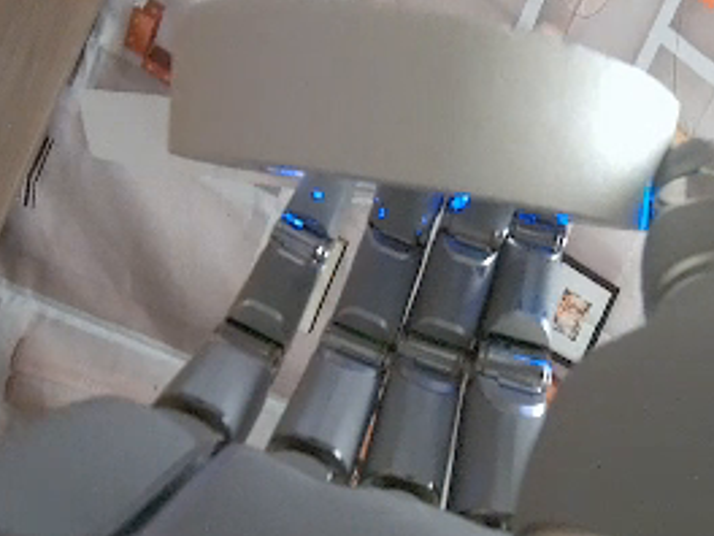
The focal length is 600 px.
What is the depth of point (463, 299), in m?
0.134
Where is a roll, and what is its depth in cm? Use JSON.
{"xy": [417, 98], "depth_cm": 9.2}
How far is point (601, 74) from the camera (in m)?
0.095
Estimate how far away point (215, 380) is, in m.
0.112
